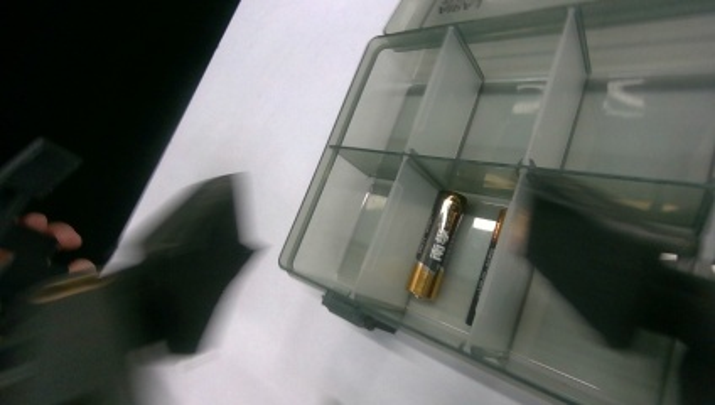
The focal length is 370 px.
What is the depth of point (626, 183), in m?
0.105
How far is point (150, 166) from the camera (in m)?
0.489
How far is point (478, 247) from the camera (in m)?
0.164
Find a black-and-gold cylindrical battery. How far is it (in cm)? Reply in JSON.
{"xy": [451, 203], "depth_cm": 16.7}
